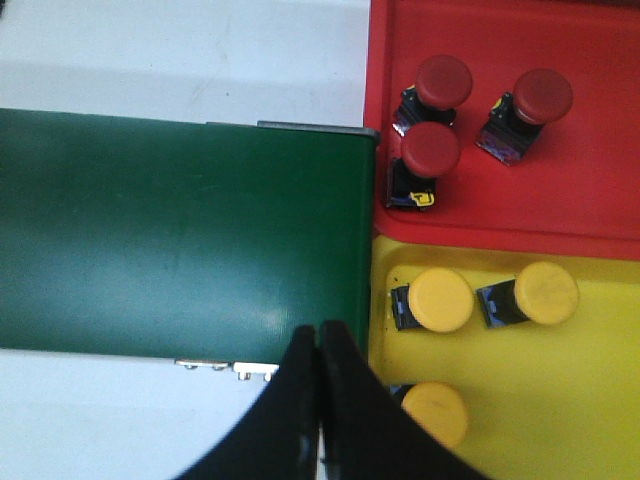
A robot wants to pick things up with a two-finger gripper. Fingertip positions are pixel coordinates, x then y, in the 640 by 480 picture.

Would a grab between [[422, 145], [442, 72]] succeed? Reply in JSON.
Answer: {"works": false, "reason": "blocked"}

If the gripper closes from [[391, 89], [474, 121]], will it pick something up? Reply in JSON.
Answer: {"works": true}

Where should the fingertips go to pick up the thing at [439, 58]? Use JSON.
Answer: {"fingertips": [[394, 85], [471, 121]]}

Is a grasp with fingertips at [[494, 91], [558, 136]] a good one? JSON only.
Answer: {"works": true}

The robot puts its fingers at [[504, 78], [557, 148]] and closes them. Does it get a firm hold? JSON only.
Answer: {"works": true}

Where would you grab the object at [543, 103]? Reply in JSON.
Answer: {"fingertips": [[491, 88], [559, 142]]}

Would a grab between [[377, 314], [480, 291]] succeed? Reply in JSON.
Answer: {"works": true}

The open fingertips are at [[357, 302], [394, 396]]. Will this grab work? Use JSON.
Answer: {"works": false, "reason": "misses"}

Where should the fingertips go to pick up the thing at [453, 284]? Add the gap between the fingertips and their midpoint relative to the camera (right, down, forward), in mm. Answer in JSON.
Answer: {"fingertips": [[410, 260], [450, 349]], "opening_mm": 60, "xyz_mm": [72, 48, 314]}

